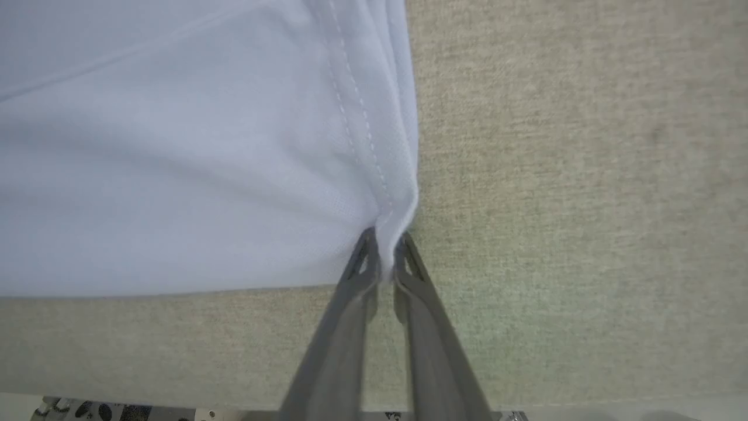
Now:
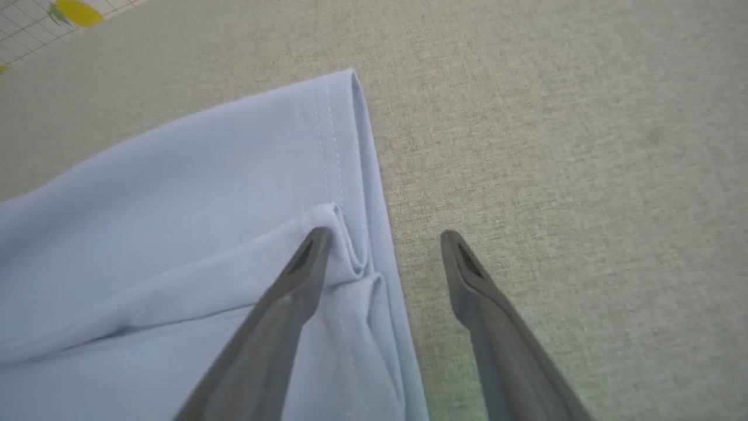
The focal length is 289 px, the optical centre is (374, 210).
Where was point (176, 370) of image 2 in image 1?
[128, 46]
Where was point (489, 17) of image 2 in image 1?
out of view
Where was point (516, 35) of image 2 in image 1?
out of view
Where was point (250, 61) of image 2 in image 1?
out of view
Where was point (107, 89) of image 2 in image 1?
out of view
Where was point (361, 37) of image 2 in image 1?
out of view
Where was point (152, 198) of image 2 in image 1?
out of view
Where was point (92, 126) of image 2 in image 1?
out of view
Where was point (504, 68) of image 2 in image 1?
out of view
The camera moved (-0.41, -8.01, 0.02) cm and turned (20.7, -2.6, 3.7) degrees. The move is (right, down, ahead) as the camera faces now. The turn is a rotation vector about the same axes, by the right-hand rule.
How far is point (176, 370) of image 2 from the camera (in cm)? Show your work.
Same point in image 1: (128, 46)
Lens distortion: too large to triangulate
Depth ≈ 11.5 cm
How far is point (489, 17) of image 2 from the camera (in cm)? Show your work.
Same point in image 1: out of view, so can't triangulate
Depth ≈ 14.5 cm
